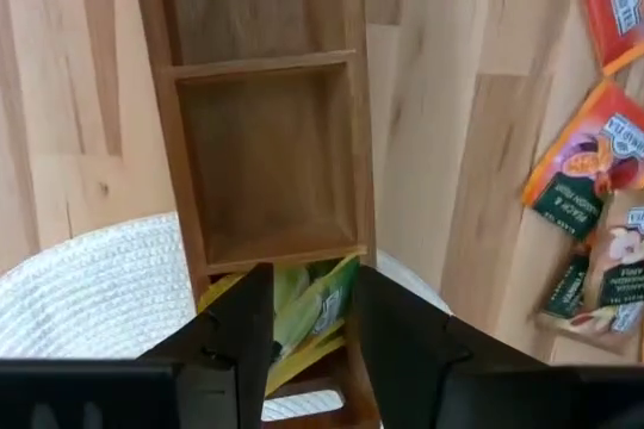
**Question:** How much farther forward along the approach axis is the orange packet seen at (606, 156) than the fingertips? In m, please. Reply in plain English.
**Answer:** The fingertips would draw level with the orange packet seen at (606, 156) after a forward move of 0.117 m.

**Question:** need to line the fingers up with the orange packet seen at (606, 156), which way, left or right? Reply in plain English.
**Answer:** Horizontally, the orange packet seen at (606, 156) is offset from the gripper to the right.

